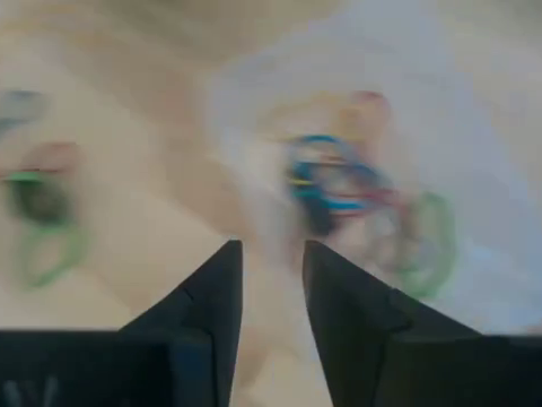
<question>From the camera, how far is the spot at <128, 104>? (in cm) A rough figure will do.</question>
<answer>30 centimetres</answer>
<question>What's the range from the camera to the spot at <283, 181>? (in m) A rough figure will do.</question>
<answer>0.29 metres</answer>
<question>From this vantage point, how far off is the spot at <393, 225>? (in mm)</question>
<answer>280 millimetres</answer>
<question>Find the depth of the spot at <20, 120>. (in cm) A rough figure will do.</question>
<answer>31 centimetres</answer>
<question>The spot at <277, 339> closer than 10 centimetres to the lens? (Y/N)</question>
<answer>N</answer>
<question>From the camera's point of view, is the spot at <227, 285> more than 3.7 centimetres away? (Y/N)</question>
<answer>Y</answer>
